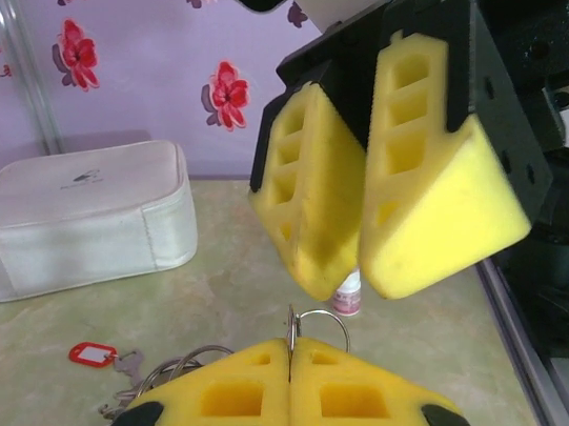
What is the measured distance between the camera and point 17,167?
0.579 metres

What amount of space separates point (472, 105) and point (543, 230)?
0.353 metres

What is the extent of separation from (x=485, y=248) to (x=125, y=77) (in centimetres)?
75.6

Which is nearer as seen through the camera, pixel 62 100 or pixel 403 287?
pixel 403 287

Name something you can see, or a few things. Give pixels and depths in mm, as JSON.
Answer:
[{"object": "red-tagged key", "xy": [93, 355], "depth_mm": 386}]

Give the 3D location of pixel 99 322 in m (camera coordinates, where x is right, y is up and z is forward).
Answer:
(-0.191, -0.113, 0.426)

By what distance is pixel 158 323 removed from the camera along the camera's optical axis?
419 mm

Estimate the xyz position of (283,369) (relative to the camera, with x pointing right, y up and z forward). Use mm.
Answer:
(0, -28, 75)

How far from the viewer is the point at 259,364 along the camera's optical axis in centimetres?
8.0

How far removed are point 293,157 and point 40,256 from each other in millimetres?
425

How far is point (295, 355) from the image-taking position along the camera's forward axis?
0.266ft

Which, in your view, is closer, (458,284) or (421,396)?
(421,396)

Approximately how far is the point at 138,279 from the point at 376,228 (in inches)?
17.68

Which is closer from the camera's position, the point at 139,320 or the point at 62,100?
the point at 139,320

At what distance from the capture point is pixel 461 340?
371 millimetres

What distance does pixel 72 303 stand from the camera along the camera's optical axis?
17.97 inches

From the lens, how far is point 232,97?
0.715 metres

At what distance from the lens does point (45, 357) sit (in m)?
0.389
